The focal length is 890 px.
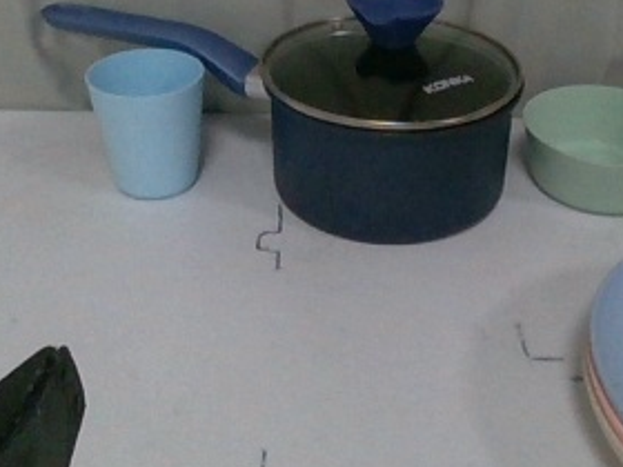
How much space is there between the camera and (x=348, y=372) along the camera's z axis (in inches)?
18.63

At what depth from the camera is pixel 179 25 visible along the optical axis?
62.2 cm

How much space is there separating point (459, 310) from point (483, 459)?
109 mm

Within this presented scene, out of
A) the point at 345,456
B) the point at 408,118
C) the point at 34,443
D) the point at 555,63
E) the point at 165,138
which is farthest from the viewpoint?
the point at 555,63

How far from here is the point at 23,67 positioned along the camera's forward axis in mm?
671

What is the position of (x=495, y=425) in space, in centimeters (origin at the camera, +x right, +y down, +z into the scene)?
(9.0, 9.4, 44.0)

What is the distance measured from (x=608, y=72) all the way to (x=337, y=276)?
11.19 inches

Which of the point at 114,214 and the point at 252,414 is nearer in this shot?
the point at 252,414

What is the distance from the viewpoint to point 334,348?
0.490 m

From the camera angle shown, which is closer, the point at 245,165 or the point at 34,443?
the point at 34,443

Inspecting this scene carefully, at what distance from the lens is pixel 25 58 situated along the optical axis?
2.185 ft

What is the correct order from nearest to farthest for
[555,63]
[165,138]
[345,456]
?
[345,456] → [165,138] → [555,63]

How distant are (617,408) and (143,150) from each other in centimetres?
33.7

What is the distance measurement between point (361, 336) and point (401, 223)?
0.091m

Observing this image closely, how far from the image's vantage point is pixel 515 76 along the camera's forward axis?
0.564 meters

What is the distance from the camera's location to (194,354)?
1.595 feet

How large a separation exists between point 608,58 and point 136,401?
0.422 meters

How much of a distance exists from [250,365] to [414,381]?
3.43 inches

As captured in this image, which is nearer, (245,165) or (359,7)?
(359,7)

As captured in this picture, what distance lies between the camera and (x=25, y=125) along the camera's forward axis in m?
0.702

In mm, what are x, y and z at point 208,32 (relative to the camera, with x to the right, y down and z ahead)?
(-73, -142, 621)

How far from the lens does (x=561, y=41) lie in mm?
640

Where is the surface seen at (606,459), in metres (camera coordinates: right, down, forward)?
(0.139, 0.106, 0.422)
